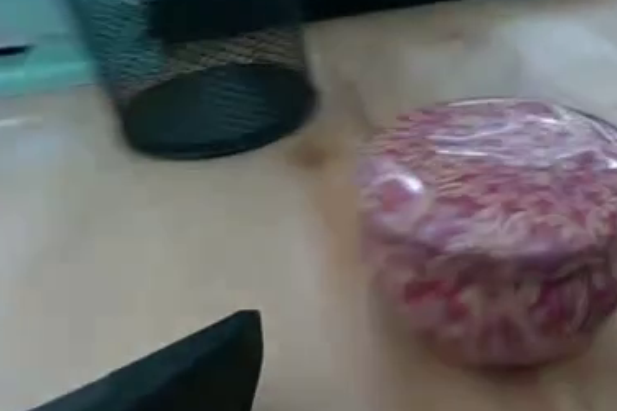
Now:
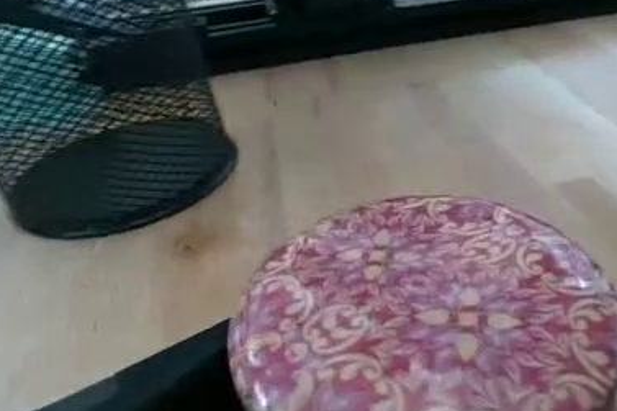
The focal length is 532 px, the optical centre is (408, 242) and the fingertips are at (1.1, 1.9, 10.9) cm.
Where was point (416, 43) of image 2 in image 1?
[444, 1]
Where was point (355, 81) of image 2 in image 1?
[401, 32]
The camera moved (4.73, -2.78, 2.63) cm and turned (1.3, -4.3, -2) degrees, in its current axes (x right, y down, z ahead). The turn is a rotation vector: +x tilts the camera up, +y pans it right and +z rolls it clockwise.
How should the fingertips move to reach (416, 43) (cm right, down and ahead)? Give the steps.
In image 1: (444, 1)
Lens distortion: small
With the camera's turn undone = (444, 1) rotated by (-1.3, 4.3, 2) degrees = (492, 16)
Disparity in x = 492 - 416 = 76 px
Pixels from centre = 492 - 408 = 84 px
Depth = (focal length · move right - pixels from centre · move ahead) / disparity = (532 · 4.73 - 84 · 2.63) / 76 = (2516.36 - 220.92) / 76 = 2295.44 / 76 = 30.2 cm
Right of the camera = (x - centre x) · depth / focal length = (416 - 408) · 30.2 / 532 = 0.5 cm
Down from the camera = (y - centre y) · depth / focal length = (43 - 242) · 30.2 / 532 = -11.3 cm
From the fingertips = (right, down, depth) - fingertips = (0.5, -11.3, 30.2) - (1.1, 1.9, 10.9) = (-0.6, -13.2, 19.3) cm
Between the fingers? no
